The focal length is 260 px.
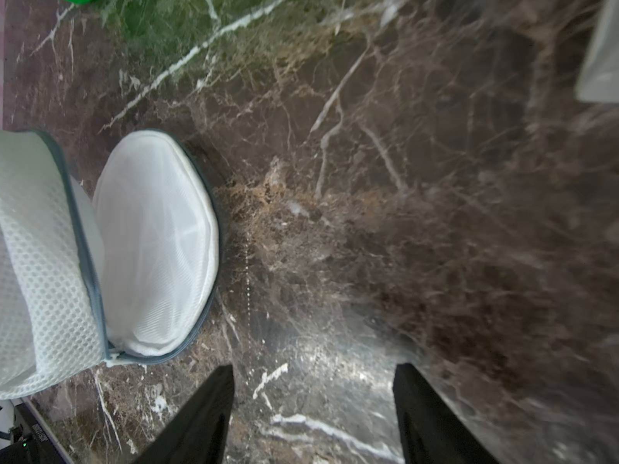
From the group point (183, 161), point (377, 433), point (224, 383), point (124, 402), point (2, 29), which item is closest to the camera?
point (224, 383)

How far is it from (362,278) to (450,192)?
2.09 inches

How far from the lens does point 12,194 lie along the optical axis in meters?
0.13

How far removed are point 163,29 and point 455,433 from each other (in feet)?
0.98

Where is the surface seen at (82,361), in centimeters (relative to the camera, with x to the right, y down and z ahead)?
(-12.6, 6.7, 14.3)

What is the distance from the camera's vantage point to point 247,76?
16.7 cm

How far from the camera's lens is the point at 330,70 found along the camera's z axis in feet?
0.45

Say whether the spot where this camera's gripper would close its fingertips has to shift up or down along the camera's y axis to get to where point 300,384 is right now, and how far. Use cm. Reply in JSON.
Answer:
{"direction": "down", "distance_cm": 3.0}

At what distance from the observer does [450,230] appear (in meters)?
0.11

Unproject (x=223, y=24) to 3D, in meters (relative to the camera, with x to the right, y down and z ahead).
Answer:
(-0.059, -0.133, 0.179)

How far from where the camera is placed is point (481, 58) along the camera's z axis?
0.339 feet

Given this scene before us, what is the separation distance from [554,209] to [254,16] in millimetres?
186

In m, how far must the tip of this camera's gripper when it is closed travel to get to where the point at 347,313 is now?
0.04

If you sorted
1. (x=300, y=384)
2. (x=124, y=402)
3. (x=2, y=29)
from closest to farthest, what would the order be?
(x=300, y=384) → (x=124, y=402) → (x=2, y=29)

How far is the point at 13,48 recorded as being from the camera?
0.44m

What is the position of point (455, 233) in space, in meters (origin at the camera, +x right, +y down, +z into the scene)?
(0.061, 0.001, 0.108)

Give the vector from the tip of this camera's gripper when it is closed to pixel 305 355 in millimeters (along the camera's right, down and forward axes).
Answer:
(-3, 14, 51)

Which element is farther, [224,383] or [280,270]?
[280,270]

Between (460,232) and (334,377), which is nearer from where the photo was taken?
(460,232)

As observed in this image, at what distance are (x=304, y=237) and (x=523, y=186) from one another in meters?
0.10

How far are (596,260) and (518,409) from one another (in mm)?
58

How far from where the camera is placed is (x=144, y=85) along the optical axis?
0.23 metres

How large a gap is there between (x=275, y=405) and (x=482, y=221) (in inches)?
5.73

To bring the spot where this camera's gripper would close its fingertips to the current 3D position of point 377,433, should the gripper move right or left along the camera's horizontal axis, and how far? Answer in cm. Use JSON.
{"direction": "right", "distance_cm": 3.2}

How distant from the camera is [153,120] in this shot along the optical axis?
22.4 centimetres

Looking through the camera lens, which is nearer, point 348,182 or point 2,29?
point 348,182

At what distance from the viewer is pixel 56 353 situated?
0.14 meters
